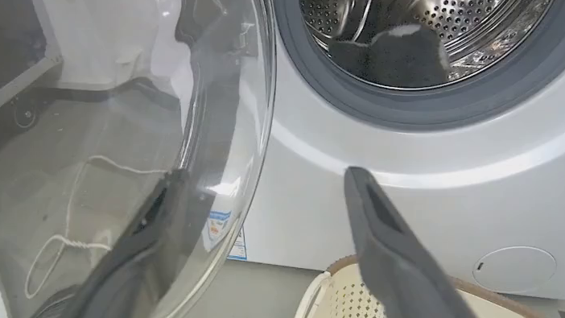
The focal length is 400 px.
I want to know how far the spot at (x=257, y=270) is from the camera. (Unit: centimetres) 70.9 cm
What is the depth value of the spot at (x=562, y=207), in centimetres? 51.1 cm
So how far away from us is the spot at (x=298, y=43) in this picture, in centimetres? 45.5 cm
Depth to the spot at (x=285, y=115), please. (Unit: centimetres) 51.7 cm
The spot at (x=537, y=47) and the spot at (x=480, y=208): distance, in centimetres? 21.6 cm
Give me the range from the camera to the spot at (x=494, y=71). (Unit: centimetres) 47.1 cm
